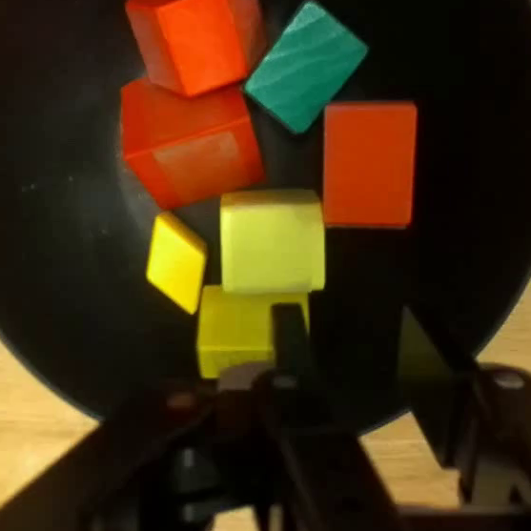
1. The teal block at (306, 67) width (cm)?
About 3.3 centimeters.
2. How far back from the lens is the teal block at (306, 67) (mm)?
About 212 millimeters.
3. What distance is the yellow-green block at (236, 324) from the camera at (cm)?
About 21.1 centimeters.
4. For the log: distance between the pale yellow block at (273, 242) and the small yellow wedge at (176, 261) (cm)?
About 4.0 centimeters.
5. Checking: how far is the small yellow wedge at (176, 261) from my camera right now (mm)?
About 234 millimeters.
